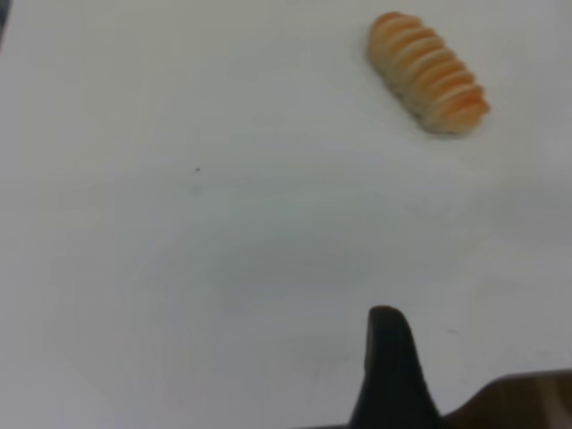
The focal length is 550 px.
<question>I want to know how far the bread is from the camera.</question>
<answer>497 millimeters</answer>
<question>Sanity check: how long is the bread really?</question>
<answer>144 millimeters</answer>
